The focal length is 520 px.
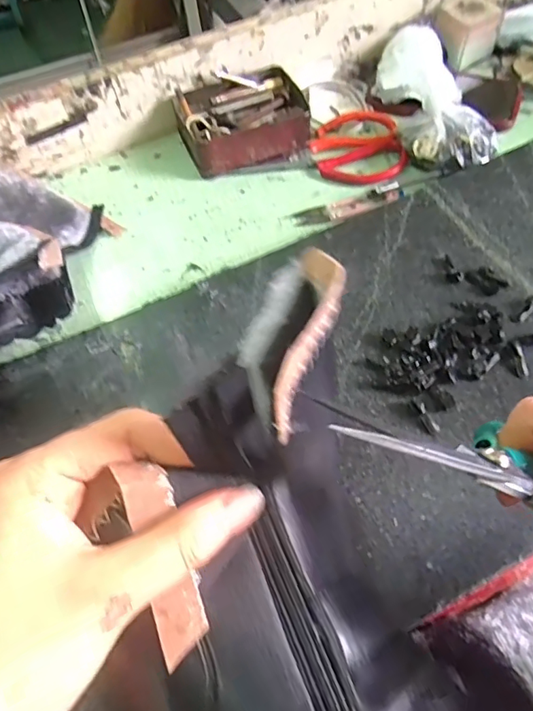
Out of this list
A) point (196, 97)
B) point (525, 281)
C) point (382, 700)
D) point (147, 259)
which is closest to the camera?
point (382, 700)

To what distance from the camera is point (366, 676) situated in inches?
7.05

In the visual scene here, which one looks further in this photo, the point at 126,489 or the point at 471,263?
the point at 471,263

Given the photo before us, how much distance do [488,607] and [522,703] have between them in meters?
0.07

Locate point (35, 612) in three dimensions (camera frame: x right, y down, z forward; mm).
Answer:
(-68, 76, 153)

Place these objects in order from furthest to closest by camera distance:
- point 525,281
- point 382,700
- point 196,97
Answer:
point 196,97 > point 525,281 > point 382,700

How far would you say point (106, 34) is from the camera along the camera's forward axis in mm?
1792

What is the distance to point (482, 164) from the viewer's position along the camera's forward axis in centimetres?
49.2

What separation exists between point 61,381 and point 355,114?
402mm

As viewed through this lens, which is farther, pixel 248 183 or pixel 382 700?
pixel 248 183

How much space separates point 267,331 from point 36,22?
2785 millimetres

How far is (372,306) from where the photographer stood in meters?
0.42

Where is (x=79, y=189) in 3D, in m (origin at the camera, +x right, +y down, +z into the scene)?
(-0.195, -0.173, 0.542)

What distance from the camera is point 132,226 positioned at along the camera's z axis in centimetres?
51.2

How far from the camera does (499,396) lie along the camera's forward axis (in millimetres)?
377

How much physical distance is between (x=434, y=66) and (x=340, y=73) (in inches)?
4.40

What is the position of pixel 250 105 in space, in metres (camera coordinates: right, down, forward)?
(-0.017, -0.259, 0.537)

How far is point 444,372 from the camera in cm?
38.5

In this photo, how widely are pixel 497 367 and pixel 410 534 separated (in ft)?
0.47

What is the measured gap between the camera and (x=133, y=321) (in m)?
0.42

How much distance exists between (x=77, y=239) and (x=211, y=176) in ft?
0.49

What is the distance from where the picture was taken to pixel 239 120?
1.742 feet
